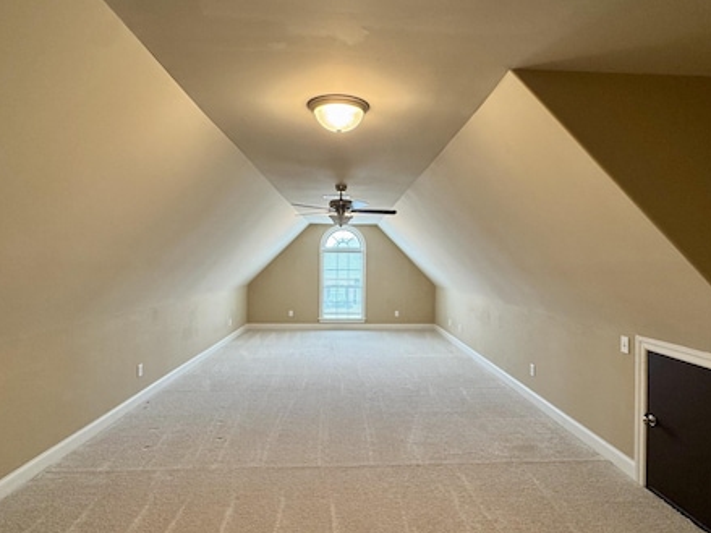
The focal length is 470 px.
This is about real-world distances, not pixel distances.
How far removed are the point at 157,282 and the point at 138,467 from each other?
1783 mm

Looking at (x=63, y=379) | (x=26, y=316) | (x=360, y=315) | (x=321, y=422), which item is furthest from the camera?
(x=360, y=315)

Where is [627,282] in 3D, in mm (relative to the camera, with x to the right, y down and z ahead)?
(1503, 88, 2525)

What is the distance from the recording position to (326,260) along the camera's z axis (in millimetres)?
9781

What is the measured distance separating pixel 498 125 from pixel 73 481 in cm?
332

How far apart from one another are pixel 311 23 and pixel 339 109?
704 mm

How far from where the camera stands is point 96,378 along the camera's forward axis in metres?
3.83

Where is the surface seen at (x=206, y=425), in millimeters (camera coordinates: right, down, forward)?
(-1257, 1344, 3999)

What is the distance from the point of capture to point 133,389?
4.53 m

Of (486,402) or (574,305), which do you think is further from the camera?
(486,402)

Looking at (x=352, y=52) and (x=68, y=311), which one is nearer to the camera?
(x=352, y=52)

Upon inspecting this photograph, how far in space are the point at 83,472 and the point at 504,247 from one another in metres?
3.41

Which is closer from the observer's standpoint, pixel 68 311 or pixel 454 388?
pixel 68 311

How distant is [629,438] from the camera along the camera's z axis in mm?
3015

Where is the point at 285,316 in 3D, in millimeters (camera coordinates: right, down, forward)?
(-1424, 1032, 9684)

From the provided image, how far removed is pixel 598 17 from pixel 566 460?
9.28ft

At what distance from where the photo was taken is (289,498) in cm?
275

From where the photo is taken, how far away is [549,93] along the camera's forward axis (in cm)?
202

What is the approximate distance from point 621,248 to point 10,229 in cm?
287

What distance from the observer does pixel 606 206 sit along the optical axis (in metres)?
2.14

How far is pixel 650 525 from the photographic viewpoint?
2.42 metres

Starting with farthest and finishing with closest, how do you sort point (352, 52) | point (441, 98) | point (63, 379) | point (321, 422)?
1. point (321, 422)
2. point (63, 379)
3. point (441, 98)
4. point (352, 52)

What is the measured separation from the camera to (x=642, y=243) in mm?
2133
